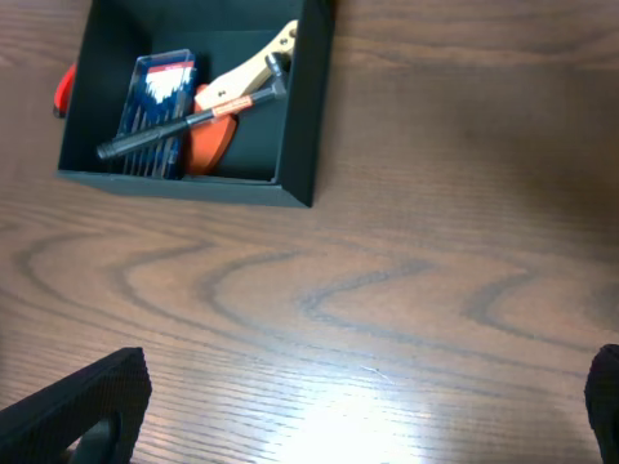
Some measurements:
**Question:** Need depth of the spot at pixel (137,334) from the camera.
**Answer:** About 39.7 cm

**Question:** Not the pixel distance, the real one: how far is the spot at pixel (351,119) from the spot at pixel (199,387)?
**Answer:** About 27.3 cm

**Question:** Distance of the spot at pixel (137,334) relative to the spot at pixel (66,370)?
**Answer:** About 8.0 cm

